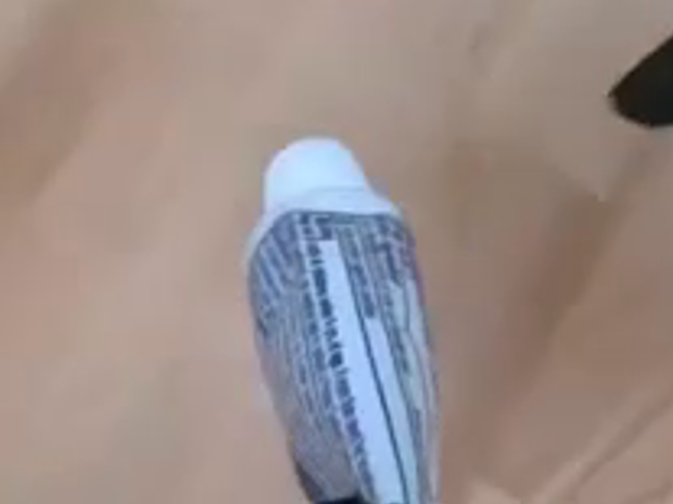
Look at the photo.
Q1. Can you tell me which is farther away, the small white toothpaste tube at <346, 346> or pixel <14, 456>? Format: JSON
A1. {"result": "pixel <14, 456>"}

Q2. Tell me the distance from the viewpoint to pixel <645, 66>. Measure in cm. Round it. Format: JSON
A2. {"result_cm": 16}

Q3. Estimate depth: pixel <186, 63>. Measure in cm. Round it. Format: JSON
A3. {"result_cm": 25}

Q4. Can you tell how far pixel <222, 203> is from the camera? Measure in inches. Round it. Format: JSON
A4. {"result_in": 10}

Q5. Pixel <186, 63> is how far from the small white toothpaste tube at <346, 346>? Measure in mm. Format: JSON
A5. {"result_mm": 150}

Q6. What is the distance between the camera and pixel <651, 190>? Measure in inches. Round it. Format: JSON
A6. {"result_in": 11}

